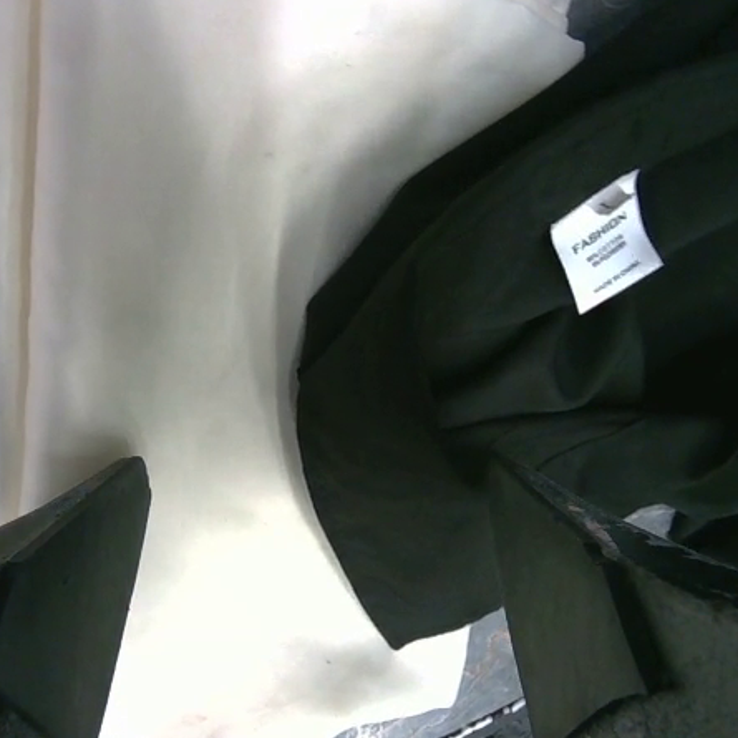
Query: Under 13 centimeters from my fingertips to the white sheet at 72,208?
Result: yes
Query: Under 6.3 centimeters from my fingertips to the white label at 602,244?
Result: no
Query: Under 6.3 centimeters from my fingertips to the black fabric at 690,397?
Result: no
